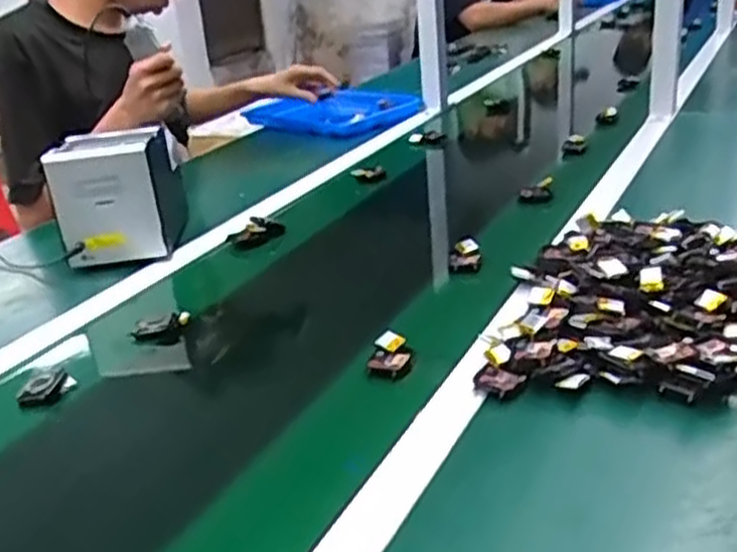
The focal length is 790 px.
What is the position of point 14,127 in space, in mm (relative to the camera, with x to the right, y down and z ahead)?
(-562, -236, 1253)

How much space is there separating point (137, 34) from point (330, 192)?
364 mm

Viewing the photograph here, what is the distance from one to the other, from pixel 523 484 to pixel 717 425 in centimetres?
16.3

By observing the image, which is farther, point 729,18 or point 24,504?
point 729,18

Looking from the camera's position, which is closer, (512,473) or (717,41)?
(512,473)

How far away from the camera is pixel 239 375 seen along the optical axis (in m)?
1.502

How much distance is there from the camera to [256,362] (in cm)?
151.3

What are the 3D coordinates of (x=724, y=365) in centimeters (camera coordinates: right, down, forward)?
(27.4, 6.9, 60.8)

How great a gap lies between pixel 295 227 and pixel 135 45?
0.358m

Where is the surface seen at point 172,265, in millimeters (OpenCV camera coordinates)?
(-244, -13, 985)

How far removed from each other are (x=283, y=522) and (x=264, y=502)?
0.021 m

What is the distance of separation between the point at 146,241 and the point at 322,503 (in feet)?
1.670

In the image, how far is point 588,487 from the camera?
0.540m

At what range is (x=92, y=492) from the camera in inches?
31.46

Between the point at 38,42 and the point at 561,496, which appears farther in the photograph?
the point at 38,42

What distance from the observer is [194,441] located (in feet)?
4.791

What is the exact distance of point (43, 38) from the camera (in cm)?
124.3

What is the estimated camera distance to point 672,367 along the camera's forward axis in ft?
2.015

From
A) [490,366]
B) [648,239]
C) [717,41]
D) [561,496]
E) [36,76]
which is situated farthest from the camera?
[717,41]

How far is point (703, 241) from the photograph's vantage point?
30.31 inches

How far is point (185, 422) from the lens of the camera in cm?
145.2

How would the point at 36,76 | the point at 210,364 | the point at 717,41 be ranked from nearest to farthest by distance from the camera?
the point at 36,76, the point at 210,364, the point at 717,41

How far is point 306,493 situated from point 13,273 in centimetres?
61.7
